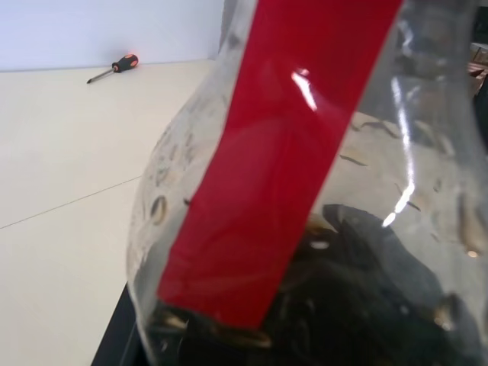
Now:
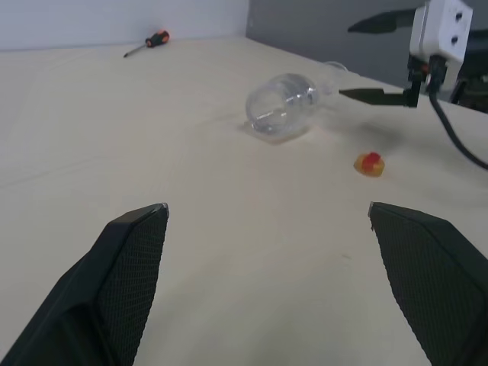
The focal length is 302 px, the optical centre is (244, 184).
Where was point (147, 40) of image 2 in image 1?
[114, 65]
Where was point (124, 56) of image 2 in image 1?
[87, 83]
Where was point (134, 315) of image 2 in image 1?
on the gripper
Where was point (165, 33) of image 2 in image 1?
[134, 58]
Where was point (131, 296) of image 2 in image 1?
on the gripper
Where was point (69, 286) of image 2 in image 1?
on the gripper
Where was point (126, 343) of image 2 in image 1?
on the gripper
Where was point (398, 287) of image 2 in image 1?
on the gripper
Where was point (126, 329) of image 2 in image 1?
on the gripper
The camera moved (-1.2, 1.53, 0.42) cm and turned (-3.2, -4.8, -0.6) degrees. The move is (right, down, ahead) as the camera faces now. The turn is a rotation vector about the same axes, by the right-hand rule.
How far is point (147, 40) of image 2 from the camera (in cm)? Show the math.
In image 1: (114, 65)
Lens distortion: small
Without the rotation = (114, 65) rotated by (3.2, 4.8, 0.6) degrees = (142, 48)
Shift in y = 48 - 40 = 8 px, too small to triangulate
Depth ~ 68.0 cm
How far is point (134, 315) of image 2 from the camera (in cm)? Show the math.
In image 1: it moves with the camera, so can't triangulate
Depth ~ 7.2 cm
